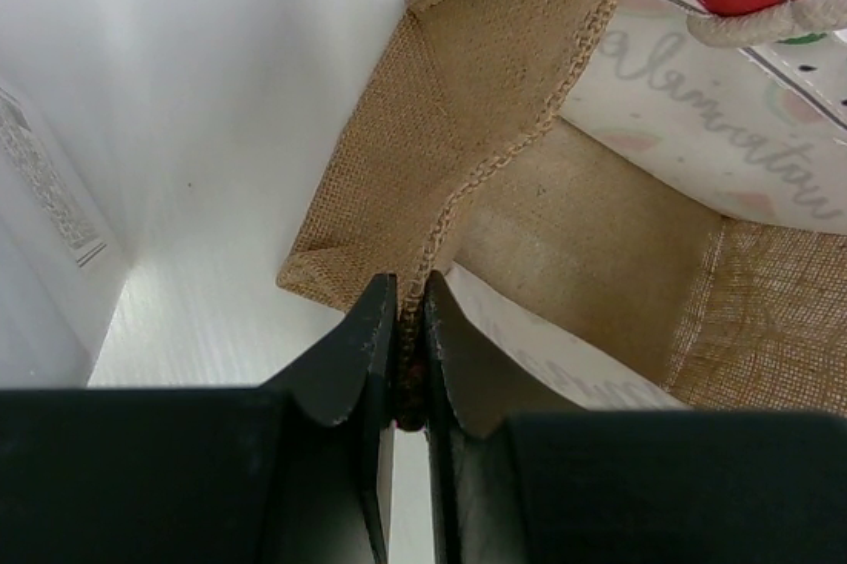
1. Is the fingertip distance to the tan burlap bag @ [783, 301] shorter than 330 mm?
Yes.
